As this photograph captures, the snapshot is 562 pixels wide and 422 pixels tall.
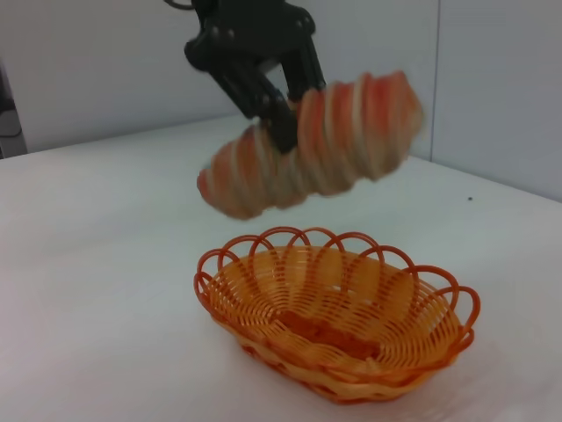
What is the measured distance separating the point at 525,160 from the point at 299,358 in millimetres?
379

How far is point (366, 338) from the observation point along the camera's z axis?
32.0 centimetres

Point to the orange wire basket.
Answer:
(338, 330)

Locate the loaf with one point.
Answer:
[316,145]

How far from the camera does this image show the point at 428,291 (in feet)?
1.00

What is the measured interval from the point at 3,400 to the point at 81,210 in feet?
0.97

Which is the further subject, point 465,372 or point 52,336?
point 52,336

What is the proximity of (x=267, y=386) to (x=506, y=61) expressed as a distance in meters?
0.40

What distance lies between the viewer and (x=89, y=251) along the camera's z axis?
484mm

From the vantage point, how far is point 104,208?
58.2 centimetres

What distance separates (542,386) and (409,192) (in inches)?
11.62

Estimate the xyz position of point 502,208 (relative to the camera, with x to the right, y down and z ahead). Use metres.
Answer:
(0.207, -0.003, 0.513)

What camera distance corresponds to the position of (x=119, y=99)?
858 millimetres

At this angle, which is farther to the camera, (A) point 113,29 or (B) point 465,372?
(A) point 113,29

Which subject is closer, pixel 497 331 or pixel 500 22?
pixel 497 331

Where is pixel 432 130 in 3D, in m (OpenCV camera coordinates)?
(0.175, -0.098, 0.642)

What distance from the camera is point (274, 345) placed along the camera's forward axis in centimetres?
28.2

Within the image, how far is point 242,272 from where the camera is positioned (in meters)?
0.34

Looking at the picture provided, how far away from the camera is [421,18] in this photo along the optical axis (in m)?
0.61
